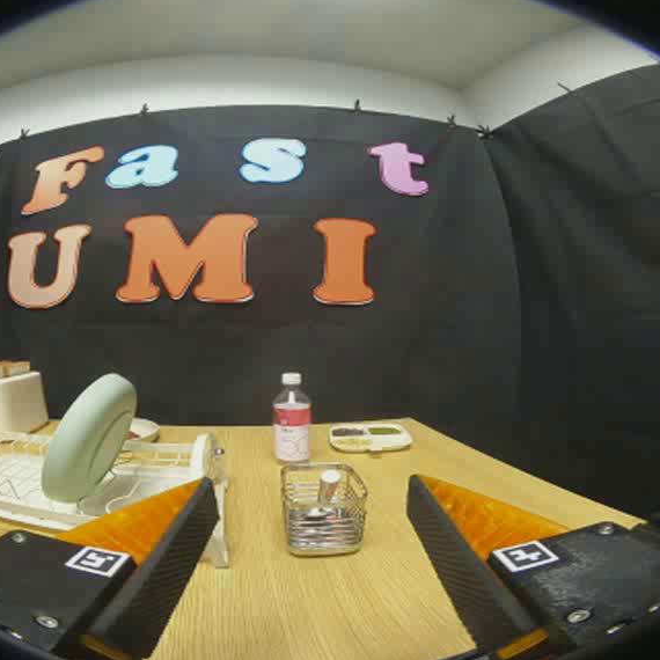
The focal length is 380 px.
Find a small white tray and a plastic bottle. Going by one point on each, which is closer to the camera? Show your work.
Small white tray: pixel (371, 438), depth ≈ 71.2 cm
Plastic bottle: pixel (291, 419), depth ≈ 58.9 cm
Depths: 58.9 < 71.2
Answer: plastic bottle
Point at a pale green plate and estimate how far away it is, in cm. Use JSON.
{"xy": [89, 437], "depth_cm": 29.0}
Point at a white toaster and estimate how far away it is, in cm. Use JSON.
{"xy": [4, 398], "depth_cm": 57.4}
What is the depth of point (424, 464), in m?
0.585
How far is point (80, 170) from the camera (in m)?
0.861
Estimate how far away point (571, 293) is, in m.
0.794
